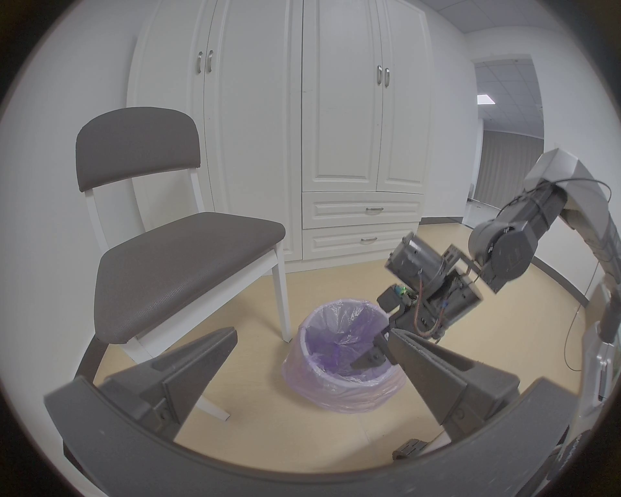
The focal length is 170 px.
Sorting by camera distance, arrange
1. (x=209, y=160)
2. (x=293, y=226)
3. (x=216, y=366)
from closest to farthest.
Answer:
(x=216, y=366) → (x=209, y=160) → (x=293, y=226)

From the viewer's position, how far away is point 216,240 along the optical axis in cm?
29.9

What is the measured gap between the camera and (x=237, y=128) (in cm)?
54.9

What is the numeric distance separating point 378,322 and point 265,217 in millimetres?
627

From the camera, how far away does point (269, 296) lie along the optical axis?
2.559 feet

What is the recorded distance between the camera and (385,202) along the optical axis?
861 mm

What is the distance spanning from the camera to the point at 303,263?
0.937 metres

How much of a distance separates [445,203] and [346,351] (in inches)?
87.44

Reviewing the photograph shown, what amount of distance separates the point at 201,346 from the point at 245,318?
26.48 inches

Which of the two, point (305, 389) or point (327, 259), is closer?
point (305, 389)

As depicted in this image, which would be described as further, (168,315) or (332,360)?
(332,360)

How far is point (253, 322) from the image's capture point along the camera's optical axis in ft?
2.076

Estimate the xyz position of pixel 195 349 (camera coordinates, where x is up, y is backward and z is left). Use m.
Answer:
(-0.045, -0.060, 0.052)

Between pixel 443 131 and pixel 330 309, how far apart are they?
2.137 metres

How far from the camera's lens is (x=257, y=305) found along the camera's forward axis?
2.372ft

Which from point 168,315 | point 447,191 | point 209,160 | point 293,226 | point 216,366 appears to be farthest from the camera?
point 447,191

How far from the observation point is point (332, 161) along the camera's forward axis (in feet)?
2.319

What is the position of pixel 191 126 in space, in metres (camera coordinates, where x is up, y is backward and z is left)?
(0.394, -0.390, 0.379)

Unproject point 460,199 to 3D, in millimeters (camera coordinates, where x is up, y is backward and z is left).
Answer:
(685, -1737, -2050)

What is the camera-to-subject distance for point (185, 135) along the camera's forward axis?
0.382 m

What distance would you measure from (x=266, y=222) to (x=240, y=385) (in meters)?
0.499

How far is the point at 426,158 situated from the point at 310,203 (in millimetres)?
765

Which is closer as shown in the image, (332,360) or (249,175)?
(332,360)
